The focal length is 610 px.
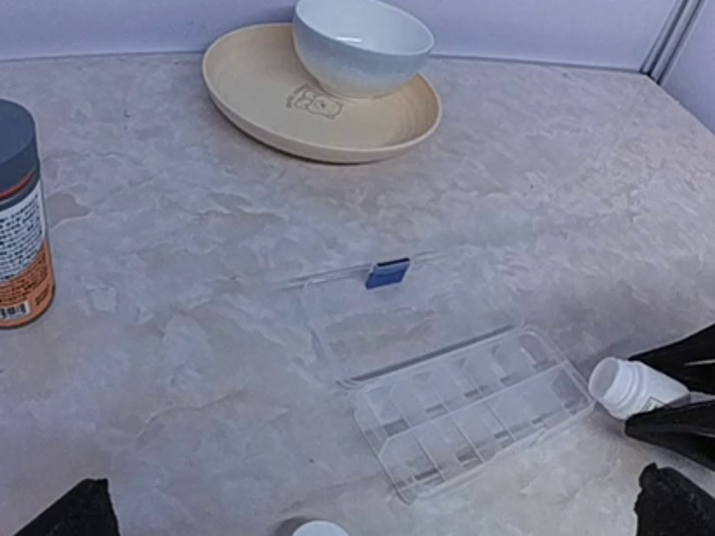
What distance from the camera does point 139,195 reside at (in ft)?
1.235

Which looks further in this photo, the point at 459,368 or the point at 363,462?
the point at 459,368

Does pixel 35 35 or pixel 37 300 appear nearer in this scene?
pixel 37 300

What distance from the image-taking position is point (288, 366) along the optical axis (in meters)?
0.318

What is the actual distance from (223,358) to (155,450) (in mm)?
64

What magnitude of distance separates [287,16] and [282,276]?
0.322m

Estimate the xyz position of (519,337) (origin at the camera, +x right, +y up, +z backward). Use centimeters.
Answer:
(10.1, -4.4, -37.2)

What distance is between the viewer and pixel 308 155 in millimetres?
430

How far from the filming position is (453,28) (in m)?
0.651

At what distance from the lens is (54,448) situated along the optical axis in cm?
24.9

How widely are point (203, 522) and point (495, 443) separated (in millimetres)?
155

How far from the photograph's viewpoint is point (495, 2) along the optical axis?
646 mm

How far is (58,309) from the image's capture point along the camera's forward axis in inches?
11.83

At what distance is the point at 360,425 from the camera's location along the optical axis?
30.2cm

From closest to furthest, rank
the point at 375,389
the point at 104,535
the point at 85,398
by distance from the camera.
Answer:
1. the point at 104,535
2. the point at 85,398
3. the point at 375,389

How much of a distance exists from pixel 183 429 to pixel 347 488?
0.268ft

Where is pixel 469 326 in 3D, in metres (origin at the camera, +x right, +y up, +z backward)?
(0.068, -0.036, -0.369)

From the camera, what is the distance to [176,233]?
1.185 feet

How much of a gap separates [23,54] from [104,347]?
343 mm

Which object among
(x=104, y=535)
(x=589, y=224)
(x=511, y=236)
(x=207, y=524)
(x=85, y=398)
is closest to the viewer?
(x=104, y=535)

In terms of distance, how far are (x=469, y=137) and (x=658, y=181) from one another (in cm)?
21.5

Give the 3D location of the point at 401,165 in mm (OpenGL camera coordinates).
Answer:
(34, 79, -472)
